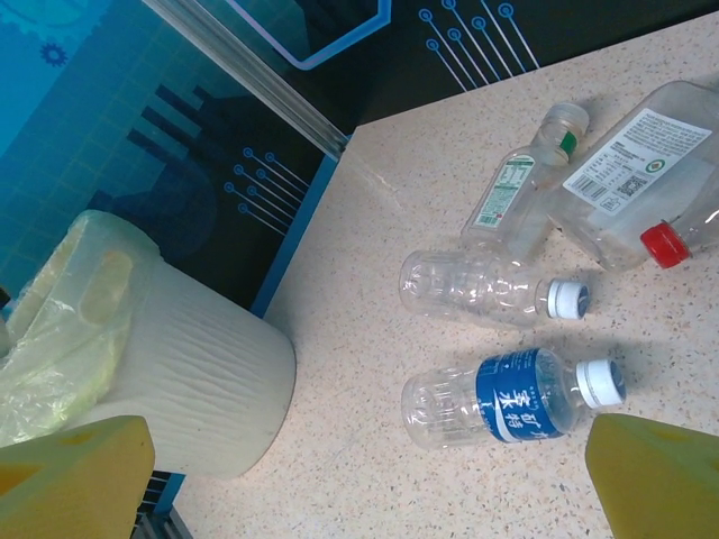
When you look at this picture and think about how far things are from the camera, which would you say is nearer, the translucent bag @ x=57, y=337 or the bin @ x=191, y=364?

translucent bag

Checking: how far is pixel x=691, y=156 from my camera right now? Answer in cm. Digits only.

29.9

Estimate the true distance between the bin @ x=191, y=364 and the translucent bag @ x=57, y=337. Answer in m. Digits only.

0.131

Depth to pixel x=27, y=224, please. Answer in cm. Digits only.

59.1

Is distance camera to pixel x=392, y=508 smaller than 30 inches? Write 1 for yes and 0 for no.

1

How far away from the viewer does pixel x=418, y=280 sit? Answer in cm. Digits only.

40.8

